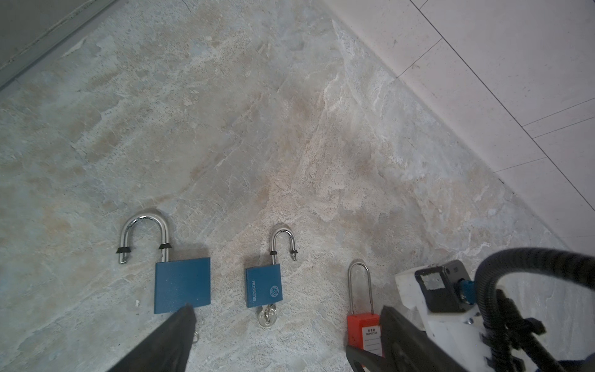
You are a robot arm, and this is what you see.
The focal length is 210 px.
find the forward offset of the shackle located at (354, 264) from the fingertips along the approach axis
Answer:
14.3 centimetres or so.
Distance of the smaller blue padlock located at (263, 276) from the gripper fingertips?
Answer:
About 12.1 centimetres from the smaller blue padlock located at (263, 276).
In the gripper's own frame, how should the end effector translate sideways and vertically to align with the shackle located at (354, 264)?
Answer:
In the tool frame, pointing the fingers straight at the shackle located at (354, 264) calls for a shift of 9.0 centimetres to the right and 10.6 centimetres down.
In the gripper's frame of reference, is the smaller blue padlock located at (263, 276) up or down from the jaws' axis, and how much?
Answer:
In gripper coordinates, the vertical correction needed to align with the smaller blue padlock located at (263, 276) is 7.3 centimetres down.
